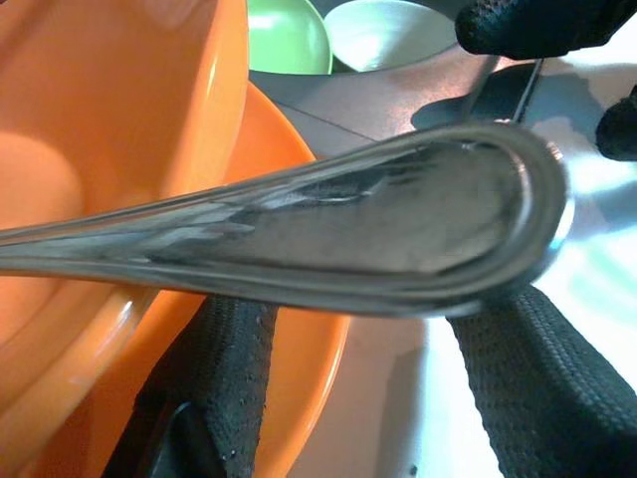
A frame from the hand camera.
(1) Tell me the distance between the surface at (x=446, y=108) and the surface at (x=549, y=379). Give it in cm.
Solution: 13.6 centimeters
(2) More than 9 centimeters between the camera and the surface at (x=372, y=80)? (yes/no)
Solution: yes
(3) Tell me how far into the scene the surface at (x=446, y=108) sits, measured from the camera. Give it in cm.
Solution: 17.1 centimeters
